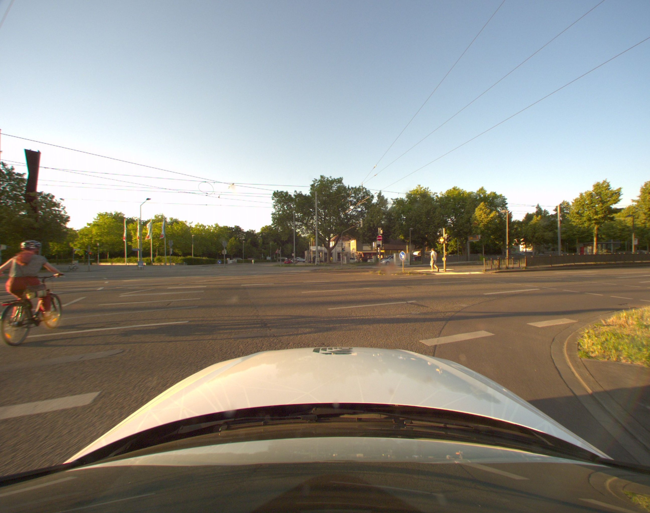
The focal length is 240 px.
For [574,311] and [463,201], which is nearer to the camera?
[574,311]

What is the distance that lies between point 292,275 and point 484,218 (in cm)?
3046

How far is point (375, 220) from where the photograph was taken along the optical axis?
38873 mm

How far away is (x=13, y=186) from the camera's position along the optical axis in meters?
38.0

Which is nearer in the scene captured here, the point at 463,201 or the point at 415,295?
the point at 415,295

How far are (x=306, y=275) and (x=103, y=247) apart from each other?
252ft

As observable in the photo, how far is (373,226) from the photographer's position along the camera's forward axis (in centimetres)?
3993

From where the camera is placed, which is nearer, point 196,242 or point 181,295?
point 181,295

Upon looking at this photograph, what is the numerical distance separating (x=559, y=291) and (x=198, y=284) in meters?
13.8

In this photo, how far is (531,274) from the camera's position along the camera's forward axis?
14.5m

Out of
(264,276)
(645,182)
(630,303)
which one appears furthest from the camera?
(645,182)

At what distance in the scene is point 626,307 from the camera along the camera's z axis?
5.89 m

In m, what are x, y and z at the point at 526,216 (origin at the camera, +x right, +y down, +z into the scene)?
(44.13, -8.57, 54.44)

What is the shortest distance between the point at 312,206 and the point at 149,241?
1751 inches

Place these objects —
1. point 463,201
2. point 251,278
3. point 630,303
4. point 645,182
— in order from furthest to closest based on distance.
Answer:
point 463,201 → point 645,182 → point 251,278 → point 630,303

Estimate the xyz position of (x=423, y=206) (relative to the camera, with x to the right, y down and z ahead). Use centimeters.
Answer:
(1709, -880, 4438)

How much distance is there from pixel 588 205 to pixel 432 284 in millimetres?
23386

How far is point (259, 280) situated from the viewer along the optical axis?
11.8 m

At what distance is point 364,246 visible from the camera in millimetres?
70916

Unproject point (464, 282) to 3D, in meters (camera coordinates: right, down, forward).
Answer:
(5.98, 1.19, 10.80)

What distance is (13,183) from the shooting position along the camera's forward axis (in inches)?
1490

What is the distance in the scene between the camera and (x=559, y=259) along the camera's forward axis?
66.0ft

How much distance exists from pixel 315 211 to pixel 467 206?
3060 centimetres
